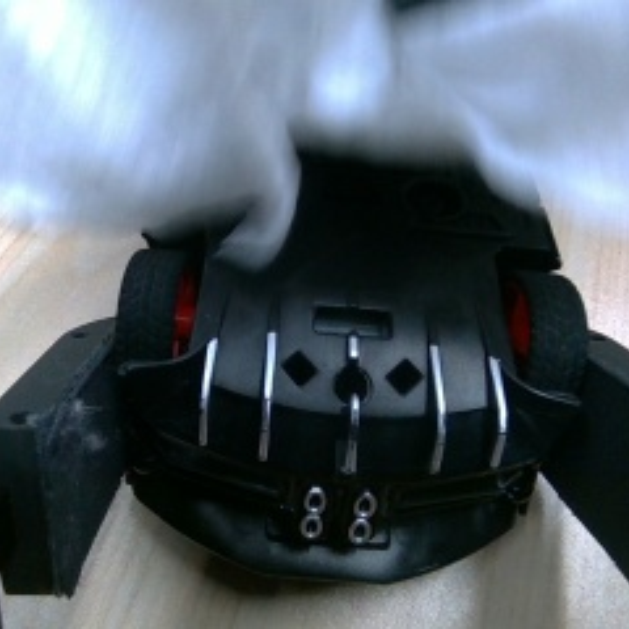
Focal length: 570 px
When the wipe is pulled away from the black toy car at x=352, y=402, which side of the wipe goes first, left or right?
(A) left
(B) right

A

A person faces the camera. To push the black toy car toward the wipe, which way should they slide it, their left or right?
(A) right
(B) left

A

